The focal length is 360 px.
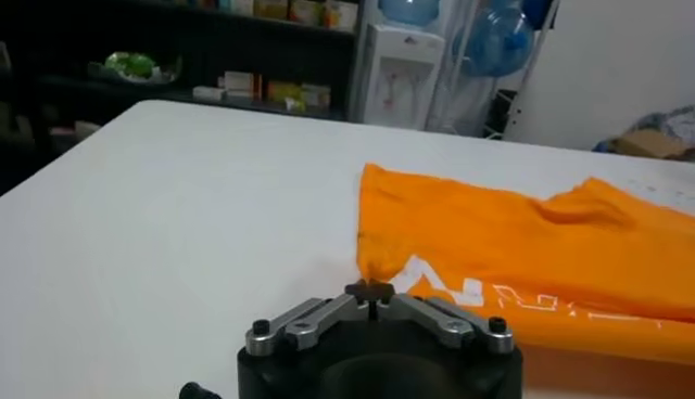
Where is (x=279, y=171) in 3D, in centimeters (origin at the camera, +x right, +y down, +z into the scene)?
(-9.0, -3.9, 45.2)

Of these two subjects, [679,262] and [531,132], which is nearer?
[679,262]

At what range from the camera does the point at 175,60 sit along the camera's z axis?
5.753 feet

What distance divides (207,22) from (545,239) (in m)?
1.81

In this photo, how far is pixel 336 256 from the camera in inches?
12.94

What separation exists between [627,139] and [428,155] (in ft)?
7.00

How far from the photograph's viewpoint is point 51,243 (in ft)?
0.95

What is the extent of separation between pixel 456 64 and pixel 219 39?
115.3cm

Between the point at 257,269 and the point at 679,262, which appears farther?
the point at 679,262

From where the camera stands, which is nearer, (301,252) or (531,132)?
(301,252)

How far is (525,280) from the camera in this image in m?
0.33

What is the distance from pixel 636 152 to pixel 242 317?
8.015 ft

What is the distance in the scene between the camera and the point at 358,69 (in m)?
1.73

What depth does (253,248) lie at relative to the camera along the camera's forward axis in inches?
12.63

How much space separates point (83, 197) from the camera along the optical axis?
346mm

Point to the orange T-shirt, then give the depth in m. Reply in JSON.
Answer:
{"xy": [521, 254], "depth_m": 0.372}

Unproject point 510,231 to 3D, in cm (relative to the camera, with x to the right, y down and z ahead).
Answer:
(18.3, 3.3, 40.6)

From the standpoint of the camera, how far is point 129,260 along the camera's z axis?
0.29m
